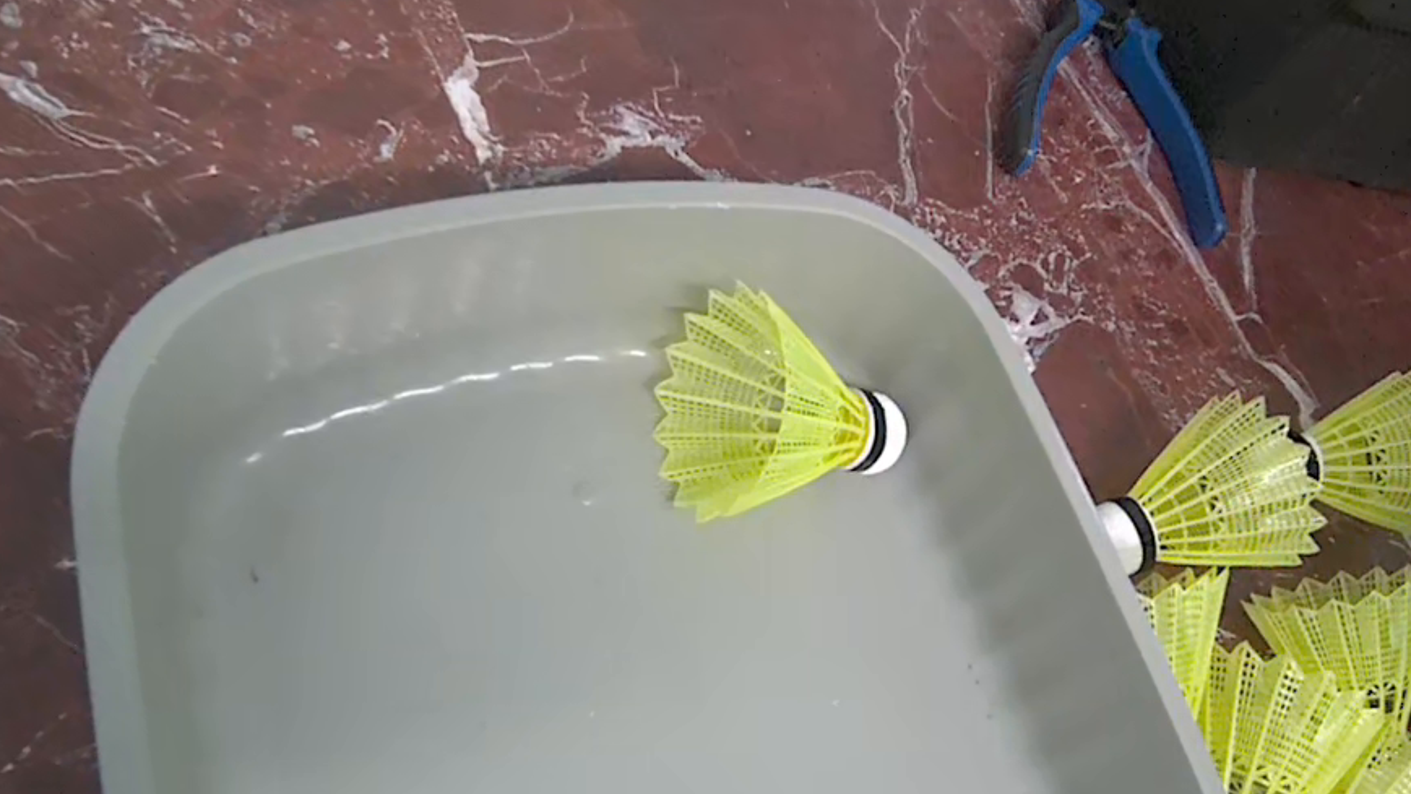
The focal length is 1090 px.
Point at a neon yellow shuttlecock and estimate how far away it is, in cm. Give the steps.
Location: (1392, 448)
Edges: (1387, 377), (1406, 533)
Span in the image = √((1406 − 1387)² + (533 − 377)²) = 157 px
Actual span ≈ 5.9 cm
Depth = focal length × actual span / span in the image = 1090 × 5.9 / 157 = 41.0 cm
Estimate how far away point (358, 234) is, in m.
0.272
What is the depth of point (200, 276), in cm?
25.3
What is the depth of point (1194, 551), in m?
0.387
